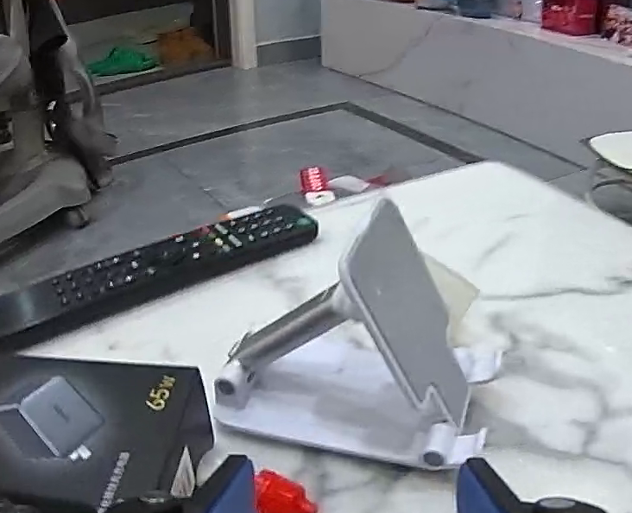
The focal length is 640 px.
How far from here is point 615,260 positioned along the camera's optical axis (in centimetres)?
40.1

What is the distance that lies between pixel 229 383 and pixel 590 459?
0.164 m

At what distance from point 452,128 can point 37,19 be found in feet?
3.861

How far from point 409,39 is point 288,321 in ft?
6.427

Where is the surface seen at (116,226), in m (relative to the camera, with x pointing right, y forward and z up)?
(-0.448, 1.415, 0.072)

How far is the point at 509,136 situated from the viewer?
179.4 cm

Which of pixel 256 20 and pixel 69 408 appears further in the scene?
pixel 256 20

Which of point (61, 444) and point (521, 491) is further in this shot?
point (521, 491)

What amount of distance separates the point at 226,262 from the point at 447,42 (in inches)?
67.20

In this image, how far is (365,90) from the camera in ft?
7.321

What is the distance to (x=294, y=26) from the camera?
259.5 centimetres

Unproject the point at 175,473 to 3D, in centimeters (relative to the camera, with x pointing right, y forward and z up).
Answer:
(-5.0, 21.4, -7.5)

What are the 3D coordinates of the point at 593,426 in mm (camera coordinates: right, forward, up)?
(129, 274, -77)

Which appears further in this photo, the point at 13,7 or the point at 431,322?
the point at 13,7

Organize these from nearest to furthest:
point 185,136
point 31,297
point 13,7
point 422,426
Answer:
1. point 422,426
2. point 31,297
3. point 13,7
4. point 185,136

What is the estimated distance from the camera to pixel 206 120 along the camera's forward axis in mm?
2022

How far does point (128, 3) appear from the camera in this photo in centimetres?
269.9

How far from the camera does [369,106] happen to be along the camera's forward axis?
6.744 ft

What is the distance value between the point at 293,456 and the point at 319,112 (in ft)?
6.099

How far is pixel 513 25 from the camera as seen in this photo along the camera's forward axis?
1.760 meters

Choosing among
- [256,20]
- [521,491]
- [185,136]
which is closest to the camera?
[521,491]

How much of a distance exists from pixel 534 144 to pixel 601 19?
1.444 feet

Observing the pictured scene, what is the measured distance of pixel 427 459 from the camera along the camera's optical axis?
0.247 m
